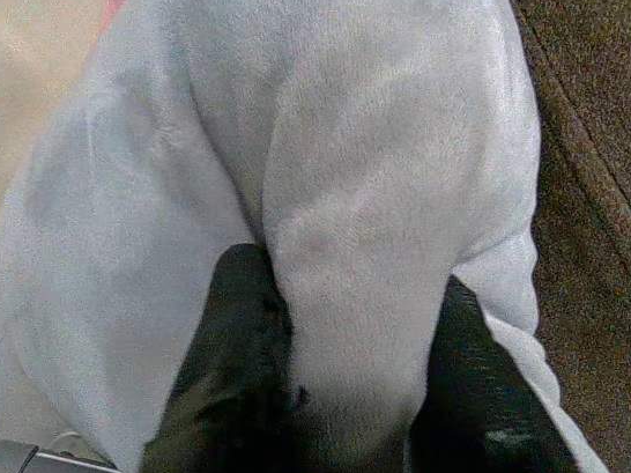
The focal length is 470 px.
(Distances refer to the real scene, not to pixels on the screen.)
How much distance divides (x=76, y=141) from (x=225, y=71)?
0.198ft

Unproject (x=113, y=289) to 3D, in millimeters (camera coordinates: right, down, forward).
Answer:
(-47, 13, 109)

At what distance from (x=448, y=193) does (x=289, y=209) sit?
0.024 meters

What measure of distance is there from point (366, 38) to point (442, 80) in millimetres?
13

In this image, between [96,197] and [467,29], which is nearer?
[467,29]

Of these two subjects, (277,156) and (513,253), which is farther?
(513,253)

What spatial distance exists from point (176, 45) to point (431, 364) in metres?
0.085

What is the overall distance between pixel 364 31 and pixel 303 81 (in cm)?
1.2

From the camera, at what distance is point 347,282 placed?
2.52 inches

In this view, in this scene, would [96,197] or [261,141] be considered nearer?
[261,141]

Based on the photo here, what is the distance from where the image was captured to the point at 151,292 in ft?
0.345

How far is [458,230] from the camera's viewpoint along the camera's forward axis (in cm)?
7.1

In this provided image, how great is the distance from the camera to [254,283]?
70mm

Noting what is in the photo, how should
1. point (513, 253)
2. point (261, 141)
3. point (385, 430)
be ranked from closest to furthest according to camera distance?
point (385, 430), point (261, 141), point (513, 253)

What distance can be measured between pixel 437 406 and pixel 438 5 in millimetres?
61

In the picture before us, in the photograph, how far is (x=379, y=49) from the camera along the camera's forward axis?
0.234ft

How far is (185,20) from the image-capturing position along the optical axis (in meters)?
0.098

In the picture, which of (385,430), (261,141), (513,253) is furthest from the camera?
(513,253)

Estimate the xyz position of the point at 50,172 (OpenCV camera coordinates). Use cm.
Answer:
(-7.6, -1.8, 13.3)

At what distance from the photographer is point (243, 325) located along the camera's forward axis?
0.201 feet

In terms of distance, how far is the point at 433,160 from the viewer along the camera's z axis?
69 mm

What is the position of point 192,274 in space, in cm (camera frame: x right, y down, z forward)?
(-2.7, 0.8, 10.3)

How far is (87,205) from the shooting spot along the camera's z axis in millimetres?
120
